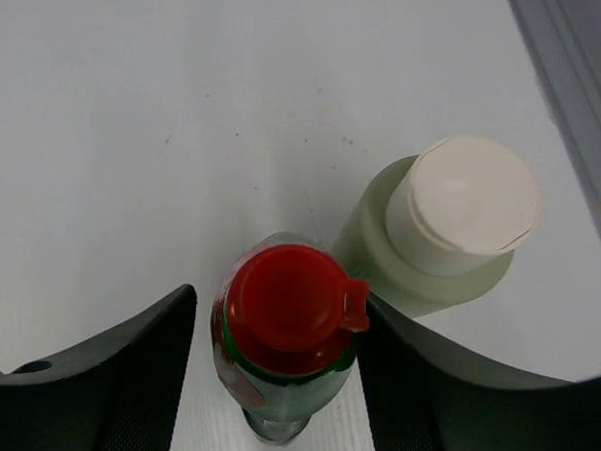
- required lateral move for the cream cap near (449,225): right
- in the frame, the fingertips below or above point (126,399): above
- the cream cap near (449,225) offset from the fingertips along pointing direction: 0.008 m
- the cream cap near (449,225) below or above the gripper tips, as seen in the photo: above
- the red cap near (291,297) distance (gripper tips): 0.038 m
